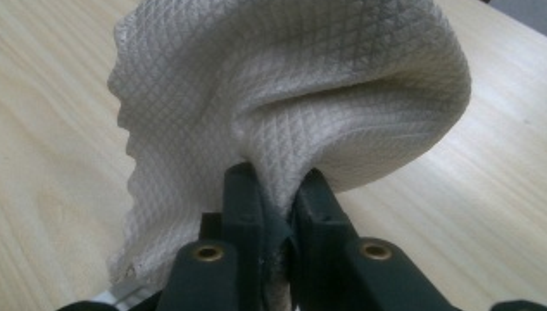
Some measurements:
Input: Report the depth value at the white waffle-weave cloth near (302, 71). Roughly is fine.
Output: About 88 millimeters
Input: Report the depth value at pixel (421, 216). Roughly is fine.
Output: About 184 millimeters
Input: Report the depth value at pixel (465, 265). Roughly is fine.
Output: About 173 millimeters
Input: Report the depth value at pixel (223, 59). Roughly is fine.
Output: About 93 millimeters
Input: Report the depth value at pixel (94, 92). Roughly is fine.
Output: About 188 millimeters
